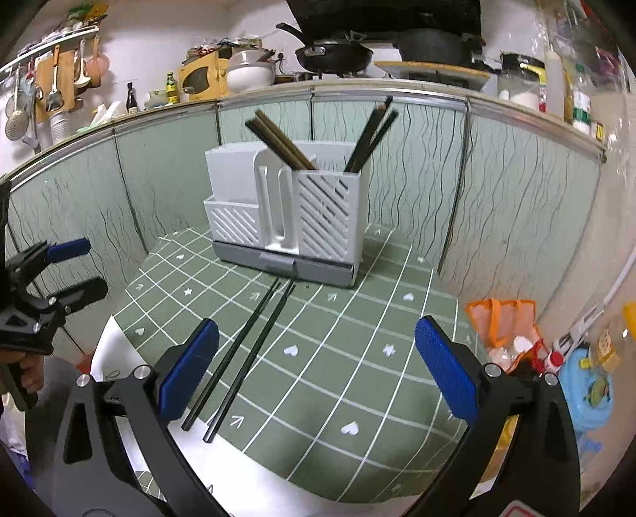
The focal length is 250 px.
The range offset of the spot at <230, 78> beyond the spot at <171, 272> is 13 in.
Out of the spot at <185, 363> and the spot at <327, 69>, the one further from the camera is the spot at <327, 69>.
The camera sees the spot at <467, 218> at a depth of 22 in.
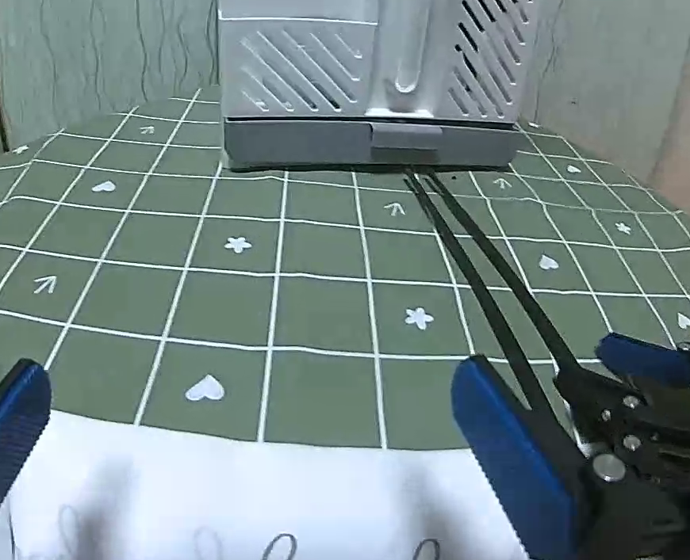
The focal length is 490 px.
Out of the spot at <442, 486> and the spot at <217, 556>, the one further from the camera is the spot at <442, 486>.
The camera sees the spot at <97, 262> at a depth of 9 in.
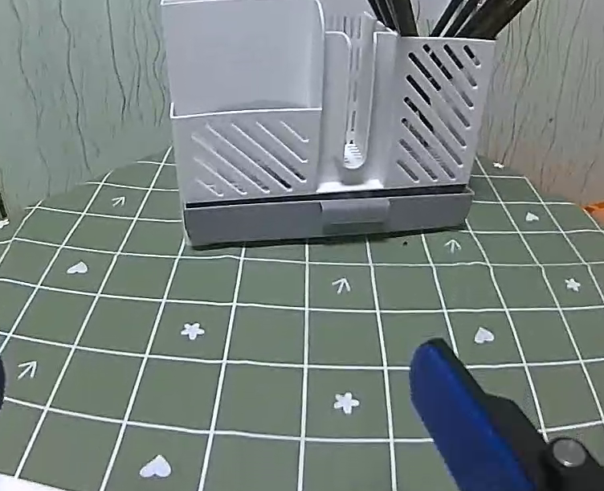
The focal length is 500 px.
Out of the spot at <362, 119> and the spot at <83, 403>, the one further from the camera is the spot at <362, 119>.
The camera sees the spot at <420, 53> at a depth of 13 in.
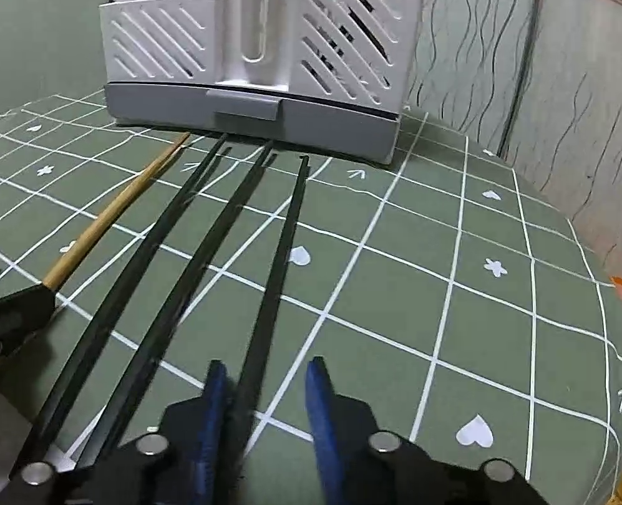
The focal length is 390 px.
Out of the spot at <156, 62> and the spot at <449, 317>, the one further from the camera is the spot at <156, 62>.
The camera sees the spot at <119, 239> at a depth of 7 in.
